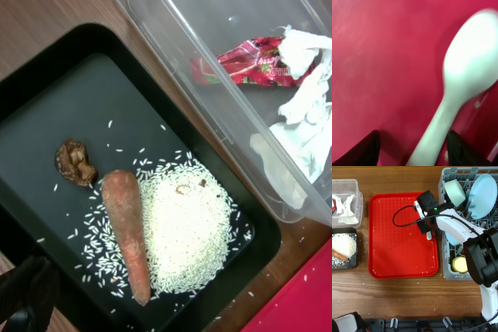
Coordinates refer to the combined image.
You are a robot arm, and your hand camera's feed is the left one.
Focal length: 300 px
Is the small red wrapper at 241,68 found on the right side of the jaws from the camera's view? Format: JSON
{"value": true}
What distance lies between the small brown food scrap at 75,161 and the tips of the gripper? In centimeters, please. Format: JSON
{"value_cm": 20.5}
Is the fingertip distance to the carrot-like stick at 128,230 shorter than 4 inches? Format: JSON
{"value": false}
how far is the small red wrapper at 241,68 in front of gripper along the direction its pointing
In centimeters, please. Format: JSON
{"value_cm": 24.8}
